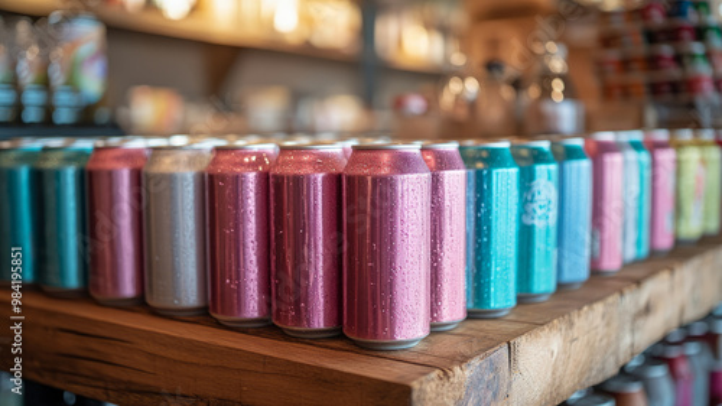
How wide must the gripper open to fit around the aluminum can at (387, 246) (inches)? My estimate is 2.6 inches.
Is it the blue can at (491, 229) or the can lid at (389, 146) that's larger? The blue can is bigger in reality.
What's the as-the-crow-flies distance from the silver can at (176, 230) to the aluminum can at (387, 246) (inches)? Estimated: 8.3 inches.
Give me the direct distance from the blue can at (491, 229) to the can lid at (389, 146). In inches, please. Somewhere around 5.6 inches.
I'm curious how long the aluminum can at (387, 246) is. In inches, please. Somewhere around 6.2 inches.
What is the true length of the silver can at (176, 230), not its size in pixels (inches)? 5.7 inches end to end.
